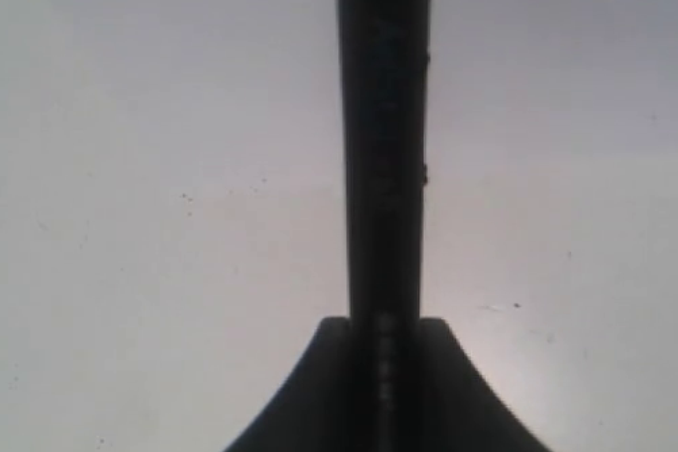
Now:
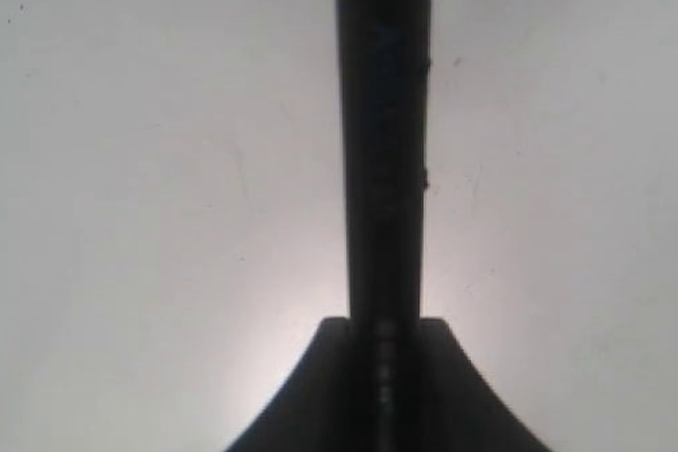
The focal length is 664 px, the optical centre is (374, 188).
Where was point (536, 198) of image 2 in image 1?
[648, 364]
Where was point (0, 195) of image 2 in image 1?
[160, 338]
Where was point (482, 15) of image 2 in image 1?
[597, 222]
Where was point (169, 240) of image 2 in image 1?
hidden
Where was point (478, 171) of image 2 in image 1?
[593, 340]
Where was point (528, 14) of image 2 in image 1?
[639, 222]
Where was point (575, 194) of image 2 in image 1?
out of view
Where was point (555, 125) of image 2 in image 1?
[665, 307]
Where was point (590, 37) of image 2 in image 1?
out of view
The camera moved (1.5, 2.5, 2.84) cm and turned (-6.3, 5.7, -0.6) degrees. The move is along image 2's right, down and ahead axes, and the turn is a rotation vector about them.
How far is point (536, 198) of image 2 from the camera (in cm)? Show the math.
Match in image 1: (648, 364)
Lens distortion: small
Without the rotation = (648, 364) rotated by (6.3, -5.7, 0.6) degrees = (567, 285)
Disparity in y = 285 - 198 = 87 px
Pixels from centre = 285 - 188 = 97 px
Depth = (focal length · move down - pixels from centre · move ahead) / disparity = (664 · 2.5 - 97 · 2.84) / 87 = (1660 - 275.48) / 87 = 1384.52 / 87 = 15.9 cm
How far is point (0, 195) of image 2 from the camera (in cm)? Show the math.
Match in image 1: (160, 338)
Lens distortion: small
Without the rotation = (160, 338) rotated by (6.3, -5.7, 0.6) degrees = (88, 264)
Disparity in x = 88 - 0 = 88 px
Pixels from centre = 88 - 374 = -286 px
Depth = (focal length · move right - pixels from centre · move ahead) / disparity = (664 · 1.5 - (-286) · 2.84) / 88 = (996 - (-812.24)) / 88 = 1808.24 / 88 = 20.5 cm
